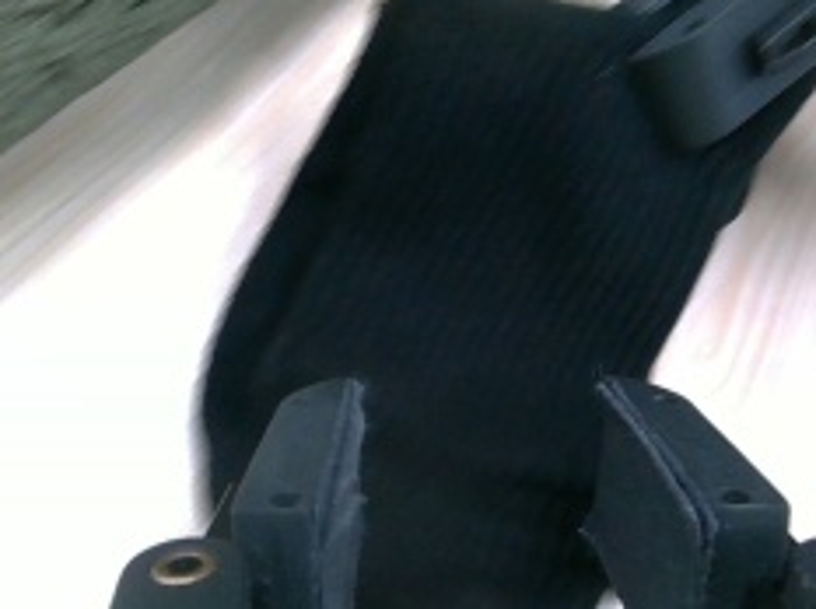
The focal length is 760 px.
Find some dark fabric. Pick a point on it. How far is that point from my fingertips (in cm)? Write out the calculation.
Where the fingertips would meet: at (472, 442), depth ≈ 11.4 cm
Dark fabric: at (471, 274), depth ≈ 14.8 cm
Ahead = object depth − fingertip depth = 14.8 − 11.4 = 3.4 cm
Right of the fingertips ≈ 0.3 cm
Down from the fingertips ≈ -3.0 cm
Distance = √(ahead² + right² + down²) = √(3.4² + 0.3² + (-3.0)²) = 4.5 cm
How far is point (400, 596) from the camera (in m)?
0.135
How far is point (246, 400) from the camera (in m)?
0.142
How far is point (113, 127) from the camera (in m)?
0.167
